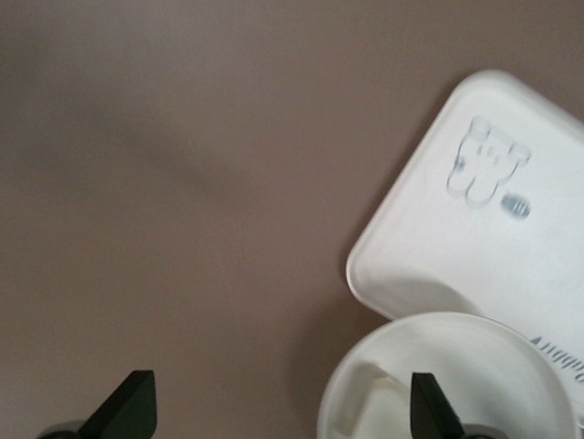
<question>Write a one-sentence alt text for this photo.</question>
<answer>Black gripper fingers hover over a brown surface holding a round white dish and a white rectangular item with a cartoon animal drawing.</answer>
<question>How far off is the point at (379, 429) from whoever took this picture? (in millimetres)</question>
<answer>363</answer>
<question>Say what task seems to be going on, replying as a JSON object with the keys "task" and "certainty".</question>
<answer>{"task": "gripper working near a white dish with a pale object in it, possibly to pick up or place the object", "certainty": "low"}</answer>
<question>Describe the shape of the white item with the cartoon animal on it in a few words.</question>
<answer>Rectangular with rounded corners</answer>
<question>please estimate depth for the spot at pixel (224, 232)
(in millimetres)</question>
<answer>389</answer>
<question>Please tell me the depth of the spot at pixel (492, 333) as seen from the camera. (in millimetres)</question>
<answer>347</answer>
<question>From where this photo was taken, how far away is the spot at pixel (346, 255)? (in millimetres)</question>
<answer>387</answer>
